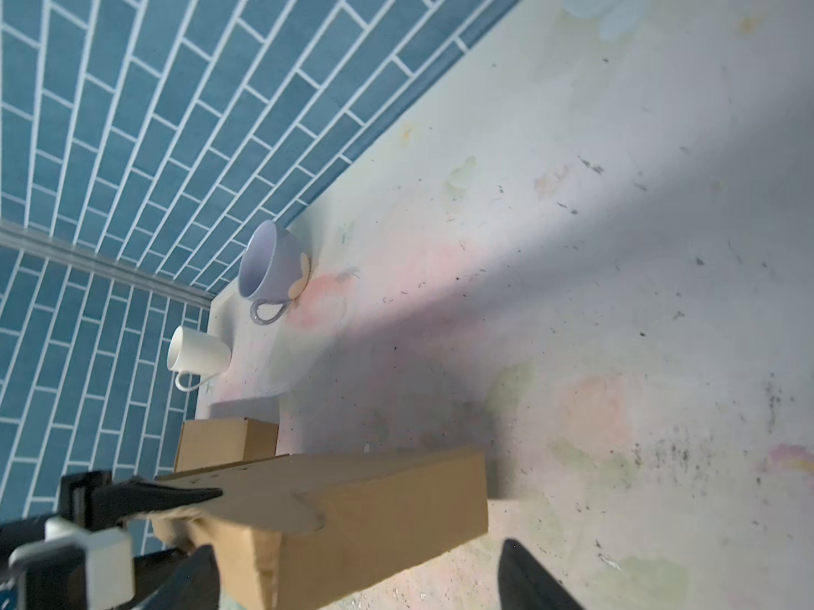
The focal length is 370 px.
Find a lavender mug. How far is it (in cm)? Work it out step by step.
Location: (274, 264)
Edge pixels: (251, 300), (294, 236)
Span in the image = sqrt((294 - 251)**2 + (300 - 236)**2) = 77 px
True span ~ 11.0 cm
Distance from the camera = focal length * true span / span in the image = 370 * 11.0 / 77 = 52.9 cm
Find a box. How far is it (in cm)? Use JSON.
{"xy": [237, 439], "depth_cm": 53.8}
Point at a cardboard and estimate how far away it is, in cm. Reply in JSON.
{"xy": [318, 524], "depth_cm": 18.0}
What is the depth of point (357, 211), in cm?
53.4
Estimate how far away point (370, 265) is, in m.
0.482
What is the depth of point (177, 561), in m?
0.272
